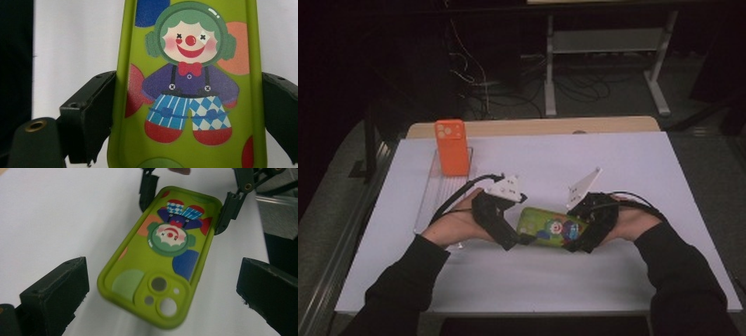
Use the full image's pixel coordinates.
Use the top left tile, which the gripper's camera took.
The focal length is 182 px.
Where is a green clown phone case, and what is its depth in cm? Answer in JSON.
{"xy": [192, 71], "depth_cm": 8.7}
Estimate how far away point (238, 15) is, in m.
0.09
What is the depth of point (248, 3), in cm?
9.1
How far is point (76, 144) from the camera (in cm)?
6.1
